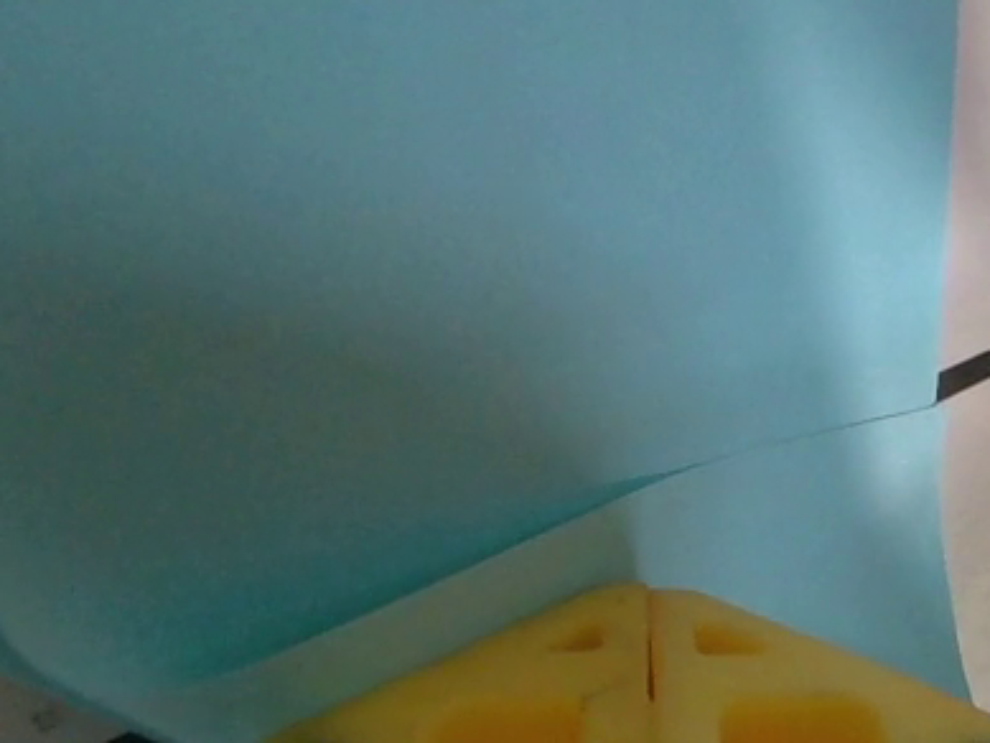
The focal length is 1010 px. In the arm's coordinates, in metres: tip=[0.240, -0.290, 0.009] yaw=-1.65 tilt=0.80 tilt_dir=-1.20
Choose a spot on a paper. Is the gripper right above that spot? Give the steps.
Paper: at (426, 59)
Going straight down, the gripper lands at: (624, 635)
Gap right in the image ≈ -0.019 m
Gap up in the image ≈ 0.053 m
Image right, in the arm's axes = (cos(yaw), sin(yaw)) = (cos(-1.65), sin(-1.65)) = (-0.079, -0.997)
Image up, in the arm's axes = (-sin(yaw), cos(yaw)) = (0.997, -0.079)
Move = gap right · image right + gap up · image up = -0.019 · (-0.079, -0.997) + 0.053 · (0.997, -0.079) = (0.054, 0.015) m
Target = tip + move = (0.240, -0.290) + (0.054, 0.015) = (0.294, -0.275) m
Distance to move = √(0.054² + 0.015²) = 0.056 m
Lined up (within 0.02 m)? 0.056 ≥ 0.02, so no
